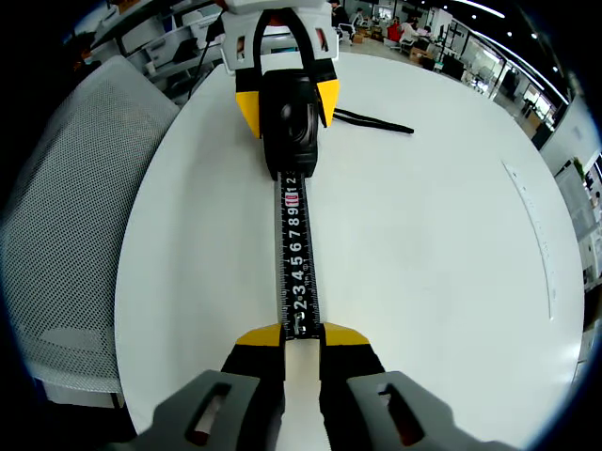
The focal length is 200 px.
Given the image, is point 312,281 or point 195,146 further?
point 195,146

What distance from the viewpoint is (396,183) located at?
173 millimetres

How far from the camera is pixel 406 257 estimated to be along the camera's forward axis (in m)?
0.143

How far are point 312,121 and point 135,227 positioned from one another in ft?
0.671

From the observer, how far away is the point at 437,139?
0.689 feet

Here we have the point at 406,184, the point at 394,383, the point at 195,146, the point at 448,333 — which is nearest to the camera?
the point at 394,383

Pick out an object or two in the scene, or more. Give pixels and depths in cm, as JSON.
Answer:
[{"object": "blade", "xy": [293, 254], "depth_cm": 13.5}]

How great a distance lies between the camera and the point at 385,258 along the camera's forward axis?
14.3 cm

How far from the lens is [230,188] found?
6.77 inches

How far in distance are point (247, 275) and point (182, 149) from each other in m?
0.187

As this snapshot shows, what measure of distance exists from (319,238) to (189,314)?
0.390 ft

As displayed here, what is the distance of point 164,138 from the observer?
21.8 cm

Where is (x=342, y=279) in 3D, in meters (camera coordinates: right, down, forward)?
(0.027, 0.034, 0.138)

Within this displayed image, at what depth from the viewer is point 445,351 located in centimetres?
10.9

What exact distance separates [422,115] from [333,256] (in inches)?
11.09

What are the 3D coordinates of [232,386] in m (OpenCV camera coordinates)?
(-0.024, 0.052, 0.048)

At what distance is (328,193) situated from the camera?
0.168 metres

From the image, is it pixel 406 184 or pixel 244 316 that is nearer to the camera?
pixel 244 316
